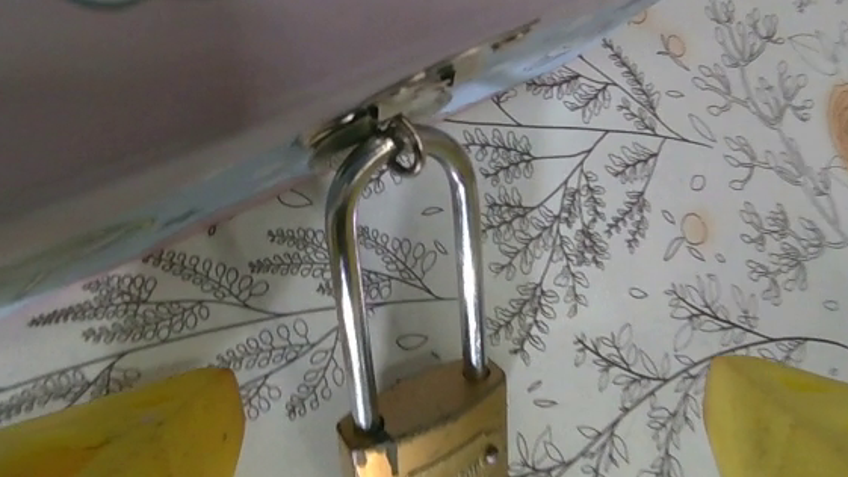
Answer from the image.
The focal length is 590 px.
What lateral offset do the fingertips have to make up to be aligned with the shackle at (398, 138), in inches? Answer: 0.4 inches to the left.
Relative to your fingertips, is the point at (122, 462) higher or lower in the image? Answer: Lower.
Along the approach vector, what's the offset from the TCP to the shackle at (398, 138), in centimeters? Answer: 0.5 centimeters.
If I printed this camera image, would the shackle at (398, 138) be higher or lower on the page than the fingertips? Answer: Higher.
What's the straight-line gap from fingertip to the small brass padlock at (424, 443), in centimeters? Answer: 1.1 centimeters.
